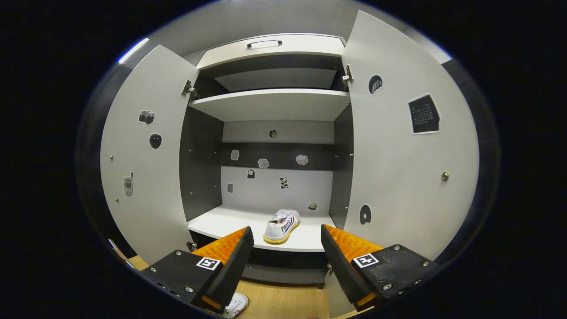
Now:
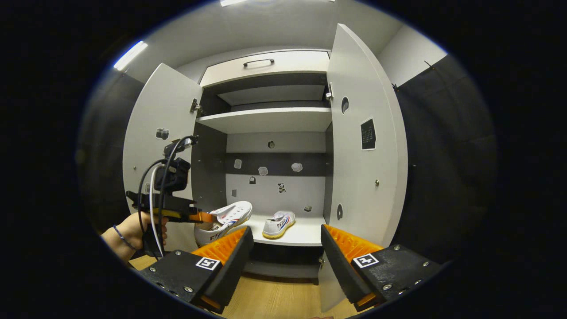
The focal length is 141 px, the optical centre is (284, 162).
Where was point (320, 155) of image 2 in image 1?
[328, 147]
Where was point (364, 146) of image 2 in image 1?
[417, 129]
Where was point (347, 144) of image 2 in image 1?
[382, 129]
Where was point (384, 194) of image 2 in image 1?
[456, 191]
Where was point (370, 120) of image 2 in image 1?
[426, 97]
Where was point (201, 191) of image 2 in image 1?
[192, 185]
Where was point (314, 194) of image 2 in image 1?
[320, 190]
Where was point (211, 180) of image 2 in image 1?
[203, 173]
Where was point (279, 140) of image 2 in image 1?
[282, 129]
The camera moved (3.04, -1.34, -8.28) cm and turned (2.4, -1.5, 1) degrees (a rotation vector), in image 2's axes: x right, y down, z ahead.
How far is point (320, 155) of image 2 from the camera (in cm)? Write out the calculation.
Same point in image 1: (328, 147)
Lens distortion: small
Corrected for the turn = (328, 147) rotated by (-2.4, 1.5, -1) degrees = (332, 152)
Parallax in x = 332 - 320 = 12 px
Pixels from centre = 332 - 284 = 48 px
Depth = (focal length × move right - pixels from centre × move ahead) / parallax = (141 × 3.04 - 48 × (-8.28)) / 12 = (428.64 - (-397.44)) / 12 = 826.08 / 12 = 68.8 cm
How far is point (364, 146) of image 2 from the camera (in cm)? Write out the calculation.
Same point in image 1: (417, 129)
Lens distortion: too large to triangulate
Estimated depth ≈ 18.0 cm
